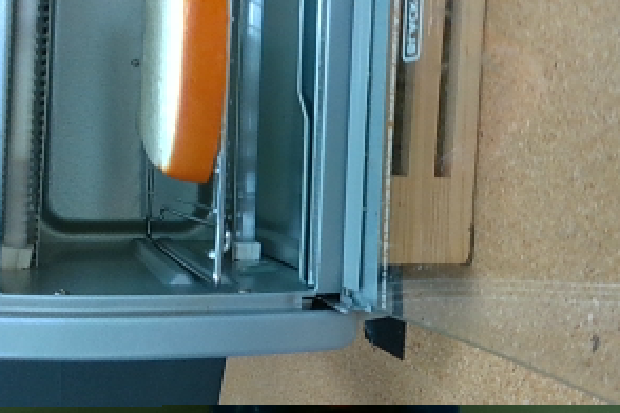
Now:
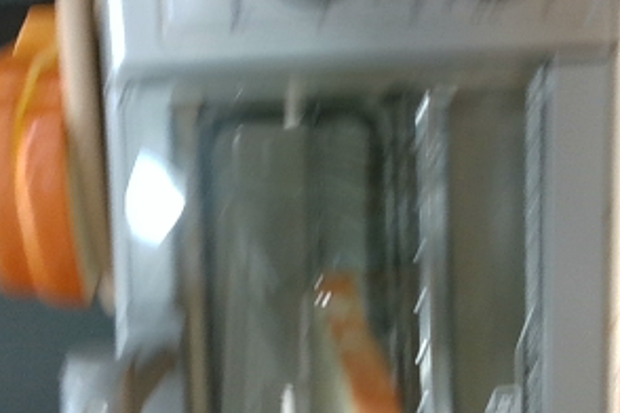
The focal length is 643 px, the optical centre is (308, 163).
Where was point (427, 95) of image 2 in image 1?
out of view
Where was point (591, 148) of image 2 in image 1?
out of view
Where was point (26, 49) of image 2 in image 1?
out of view
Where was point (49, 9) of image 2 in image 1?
out of view
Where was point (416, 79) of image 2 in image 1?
out of view
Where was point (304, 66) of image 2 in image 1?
out of view
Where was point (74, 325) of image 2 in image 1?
out of view
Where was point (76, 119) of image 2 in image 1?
out of view
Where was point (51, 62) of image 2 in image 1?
out of view
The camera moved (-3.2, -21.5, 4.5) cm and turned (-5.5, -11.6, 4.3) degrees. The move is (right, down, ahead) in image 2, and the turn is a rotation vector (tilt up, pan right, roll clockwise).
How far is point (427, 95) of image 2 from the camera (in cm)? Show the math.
Match in image 1: out of view, so can't triangulate
Depth ≈ 23.5 cm
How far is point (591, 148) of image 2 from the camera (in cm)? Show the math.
Match in image 1: out of view, so can't triangulate
Depth ≈ 23.2 cm
